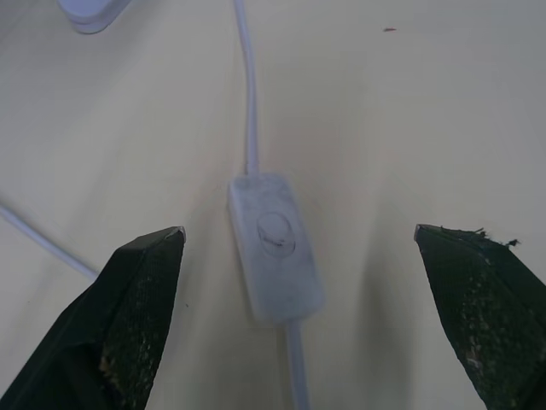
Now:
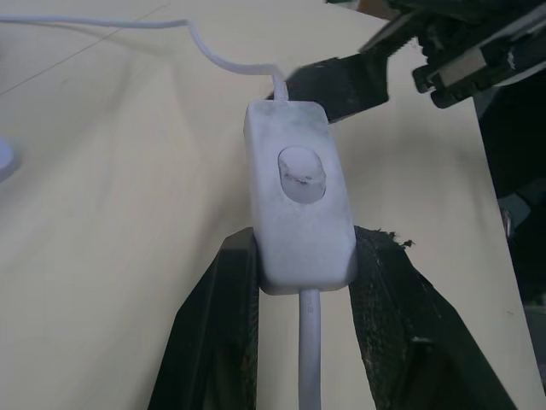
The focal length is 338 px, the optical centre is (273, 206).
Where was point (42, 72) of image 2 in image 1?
out of view
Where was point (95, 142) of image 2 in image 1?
out of view
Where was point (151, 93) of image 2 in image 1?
out of view
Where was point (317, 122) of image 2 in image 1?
moved
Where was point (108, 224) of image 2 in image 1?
[246, 14]
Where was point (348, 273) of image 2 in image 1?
on the gripper
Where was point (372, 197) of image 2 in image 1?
out of view
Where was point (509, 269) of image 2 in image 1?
out of view
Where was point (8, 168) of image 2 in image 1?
out of view
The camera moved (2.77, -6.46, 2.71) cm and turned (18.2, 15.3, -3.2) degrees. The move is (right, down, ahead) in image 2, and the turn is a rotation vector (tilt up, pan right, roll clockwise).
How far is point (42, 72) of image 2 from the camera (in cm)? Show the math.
Match in image 1: out of view, so can't triangulate
Depth: about 29.4 cm
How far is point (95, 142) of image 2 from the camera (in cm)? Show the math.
Match in image 1: out of view, so can't triangulate
Depth: about 24.7 cm
